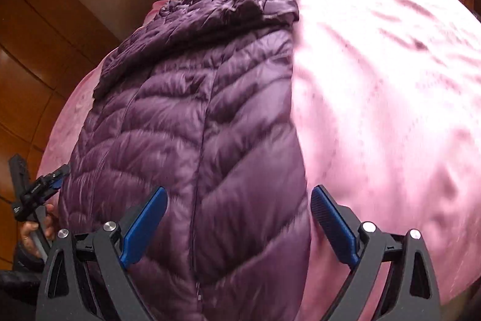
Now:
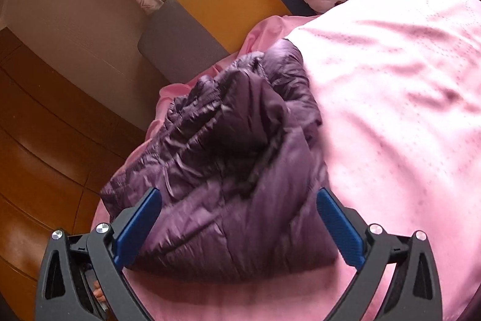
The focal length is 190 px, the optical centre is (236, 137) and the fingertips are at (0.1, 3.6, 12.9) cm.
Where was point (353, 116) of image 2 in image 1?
[328, 27]
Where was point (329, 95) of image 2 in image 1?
[311, 12]
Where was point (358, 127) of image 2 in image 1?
[330, 33]
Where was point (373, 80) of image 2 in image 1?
[353, 13]
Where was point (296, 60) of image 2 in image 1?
out of view
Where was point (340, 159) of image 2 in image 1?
[306, 47]
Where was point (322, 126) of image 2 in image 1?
[298, 22]
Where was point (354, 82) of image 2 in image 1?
[336, 9]
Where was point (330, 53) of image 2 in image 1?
out of view
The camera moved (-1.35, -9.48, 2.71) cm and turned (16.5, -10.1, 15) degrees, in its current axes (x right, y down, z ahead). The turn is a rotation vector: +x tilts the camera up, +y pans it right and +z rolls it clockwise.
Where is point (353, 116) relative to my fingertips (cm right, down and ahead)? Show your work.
Match in image 1: (328, 27)
Lens distortion: too large to triangulate
Depth by eye ≈ 19.1 cm
Right of the camera ≈ 13.7 cm
Down from the camera ≈ -2.4 cm
From the fingertips = (right, down, depth) − fingertips = (13.7, -2.4, 19.1) − (0.1, 3.6, 12.9) = (13.6, -6.0, 6.2) cm
Is that point where the fingertips would close? no
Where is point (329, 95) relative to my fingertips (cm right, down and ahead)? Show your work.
Match in image 1: (311, 12)
Lens distortion: too large to triangulate
Depth by eye ≈ 23.1 cm
Right of the camera ≈ 12.6 cm
Down from the camera ≈ -5.7 cm
From the fingertips = (right, down, depth) − fingertips = (12.6, -5.7, 23.1) − (0.1, 3.6, 12.9) = (12.5, -9.3, 10.2) cm
Is that point where the fingertips would close? no
